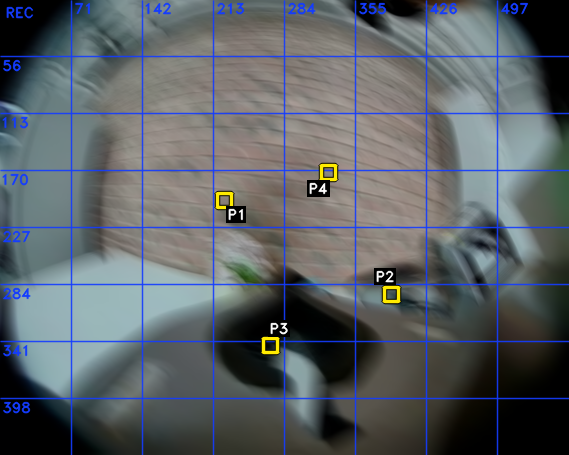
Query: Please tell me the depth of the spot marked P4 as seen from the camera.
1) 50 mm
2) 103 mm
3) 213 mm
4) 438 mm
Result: 4) 438 mm
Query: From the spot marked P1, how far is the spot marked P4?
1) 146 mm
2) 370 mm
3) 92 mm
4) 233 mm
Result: 2) 370 mm
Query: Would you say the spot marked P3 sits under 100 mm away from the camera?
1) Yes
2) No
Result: 1) Yes
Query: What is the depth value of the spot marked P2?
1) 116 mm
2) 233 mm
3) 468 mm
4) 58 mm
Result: 1) 116 mm
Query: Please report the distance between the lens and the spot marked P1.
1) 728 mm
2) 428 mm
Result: 2) 428 mm
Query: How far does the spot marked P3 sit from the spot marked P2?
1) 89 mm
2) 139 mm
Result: 2) 139 mm
